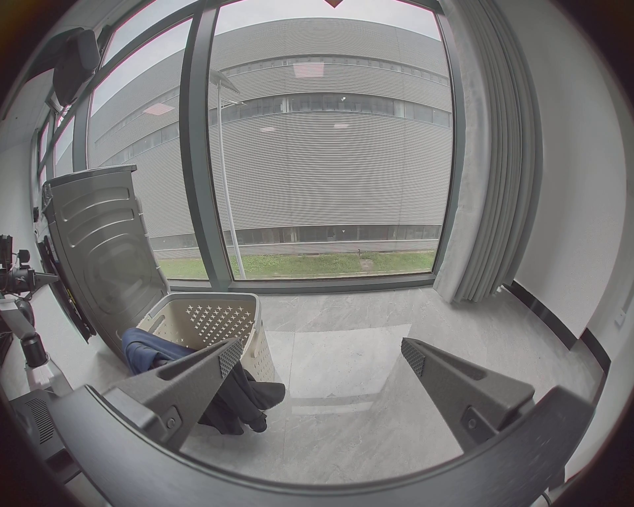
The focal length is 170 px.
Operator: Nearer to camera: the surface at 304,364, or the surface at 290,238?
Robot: surface at 304,364
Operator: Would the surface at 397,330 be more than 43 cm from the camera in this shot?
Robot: yes
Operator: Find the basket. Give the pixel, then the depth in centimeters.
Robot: 204,320, 53.3 cm
